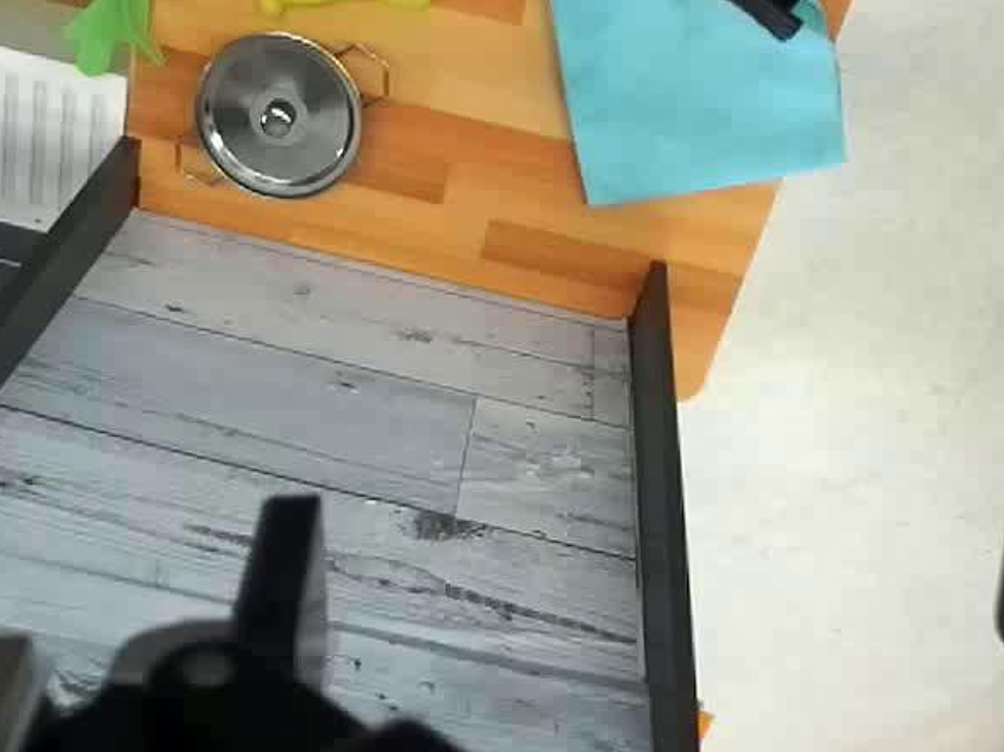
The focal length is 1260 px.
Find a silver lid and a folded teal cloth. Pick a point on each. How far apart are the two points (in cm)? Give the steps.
Silver lid: at (280, 115), depth ≈ 75.0 cm
Folded teal cloth: at (687, 81), depth ≈ 70.8 cm
Offset in the image plane ≈ 23.6 cm
Depth offset = 75.0 - 70.8 = 4.2 cm
Total distance = √(offset in the image plane² + depth offset²) = √(23.6² + 4.2²) = 24.0 cm
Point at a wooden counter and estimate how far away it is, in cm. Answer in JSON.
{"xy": [475, 107], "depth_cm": 74.9}
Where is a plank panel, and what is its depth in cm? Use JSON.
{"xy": [357, 449], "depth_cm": 63.2}
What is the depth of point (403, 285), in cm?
78.4
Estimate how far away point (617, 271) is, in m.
0.79
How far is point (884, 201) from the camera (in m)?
1.32
